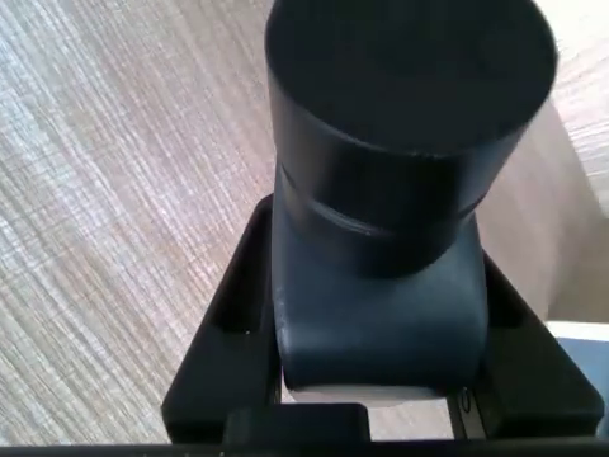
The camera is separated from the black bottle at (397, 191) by 50 millimeters.
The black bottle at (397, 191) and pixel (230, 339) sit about 50 millimeters from each other.
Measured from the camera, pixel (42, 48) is 158 millimeters away.
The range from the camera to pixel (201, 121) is 184 millimeters.
